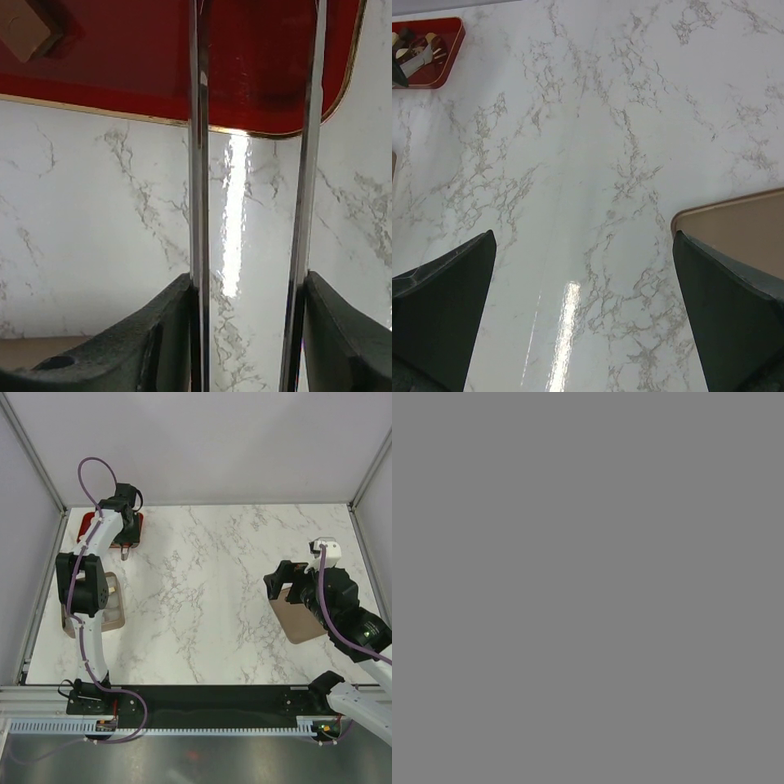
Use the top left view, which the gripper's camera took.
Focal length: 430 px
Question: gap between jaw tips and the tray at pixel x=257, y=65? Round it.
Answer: roughly 4 in

